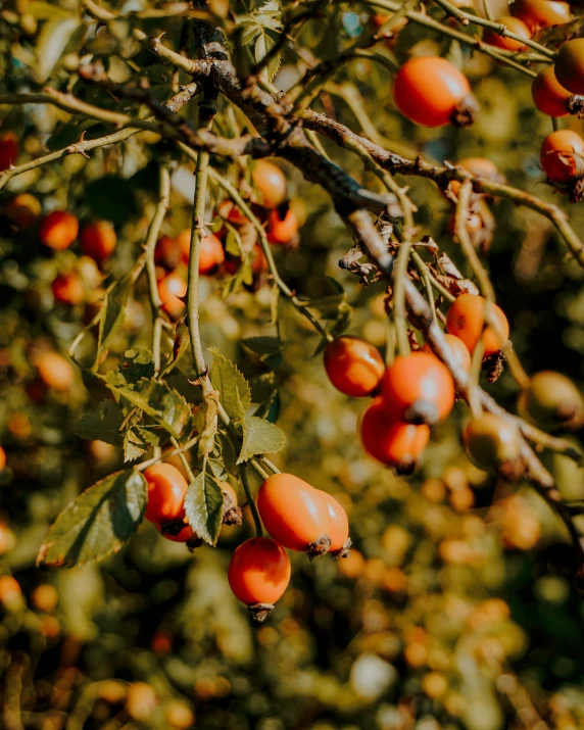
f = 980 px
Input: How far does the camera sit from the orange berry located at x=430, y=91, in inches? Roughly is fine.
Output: 9 in from the camera.
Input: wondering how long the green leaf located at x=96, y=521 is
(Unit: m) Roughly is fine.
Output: That's around 0.03 m.
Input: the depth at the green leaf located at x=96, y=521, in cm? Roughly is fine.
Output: It's about 19 cm away.
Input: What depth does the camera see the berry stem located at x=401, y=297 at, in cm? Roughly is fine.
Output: I'd estimate 18 cm.
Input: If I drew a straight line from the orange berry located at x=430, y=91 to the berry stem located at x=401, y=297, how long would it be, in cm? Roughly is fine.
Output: About 7 cm.
